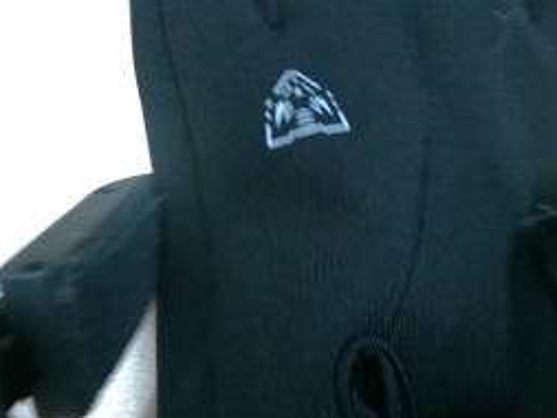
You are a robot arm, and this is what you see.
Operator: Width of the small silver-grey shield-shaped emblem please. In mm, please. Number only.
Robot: 15
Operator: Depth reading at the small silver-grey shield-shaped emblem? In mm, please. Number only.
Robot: 99
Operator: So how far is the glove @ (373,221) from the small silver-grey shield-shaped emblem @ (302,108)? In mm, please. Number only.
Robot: 28
